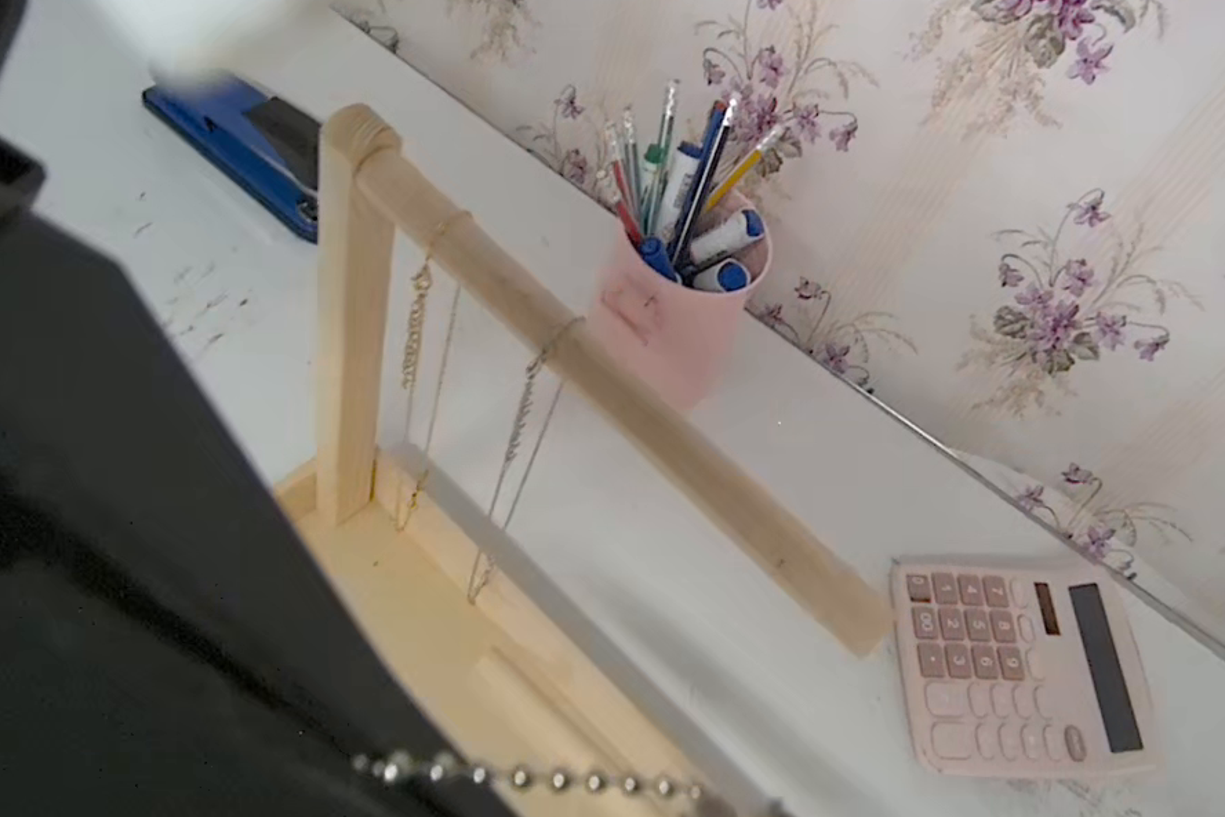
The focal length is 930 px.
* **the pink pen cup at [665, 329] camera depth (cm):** 53
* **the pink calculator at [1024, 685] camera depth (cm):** 55
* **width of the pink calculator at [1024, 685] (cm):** 15
